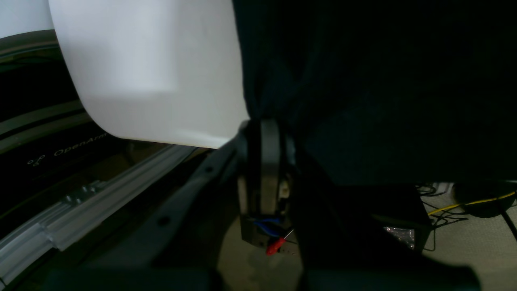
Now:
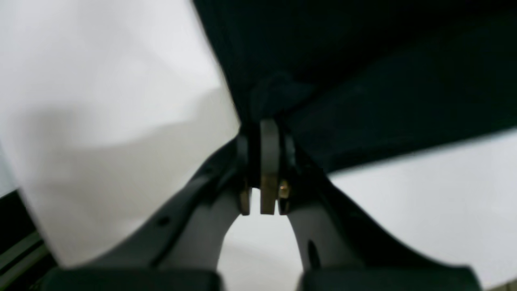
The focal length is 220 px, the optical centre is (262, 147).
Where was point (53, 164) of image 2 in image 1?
out of view
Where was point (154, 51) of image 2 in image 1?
out of view
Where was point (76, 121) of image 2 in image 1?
out of view
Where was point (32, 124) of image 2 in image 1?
out of view
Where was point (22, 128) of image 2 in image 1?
out of view
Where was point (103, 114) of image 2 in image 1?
out of view
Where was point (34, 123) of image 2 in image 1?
out of view
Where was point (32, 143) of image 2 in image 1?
out of view
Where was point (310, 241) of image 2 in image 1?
on the gripper
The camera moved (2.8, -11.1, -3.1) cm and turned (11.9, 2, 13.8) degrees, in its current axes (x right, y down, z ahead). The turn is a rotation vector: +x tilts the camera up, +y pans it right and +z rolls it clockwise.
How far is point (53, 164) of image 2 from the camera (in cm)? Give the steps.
Same point in image 1: out of view, so can't triangulate
Depth ≈ 22.0 cm
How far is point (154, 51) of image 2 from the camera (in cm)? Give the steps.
Same point in image 1: out of view, so can't triangulate
Depth ≈ 16.6 cm
